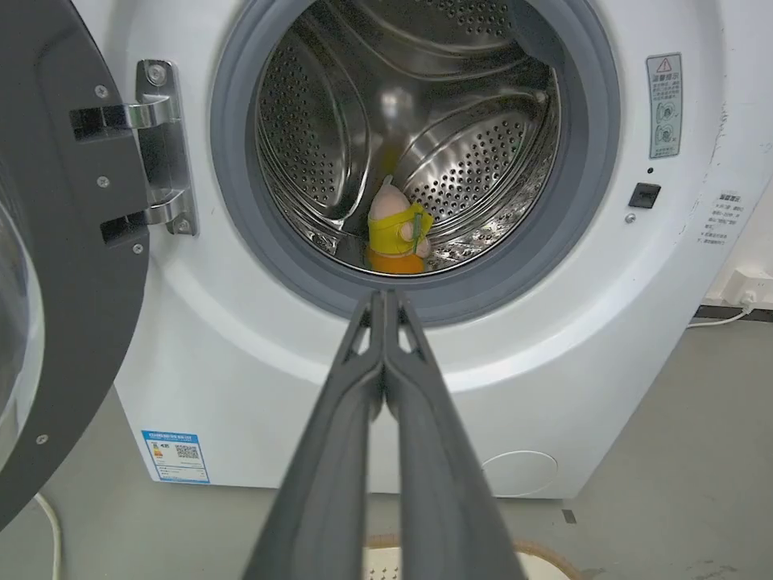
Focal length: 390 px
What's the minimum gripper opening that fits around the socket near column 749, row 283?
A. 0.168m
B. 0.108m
B. 0.108m

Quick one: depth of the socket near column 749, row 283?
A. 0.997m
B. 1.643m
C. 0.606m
A. 0.997m

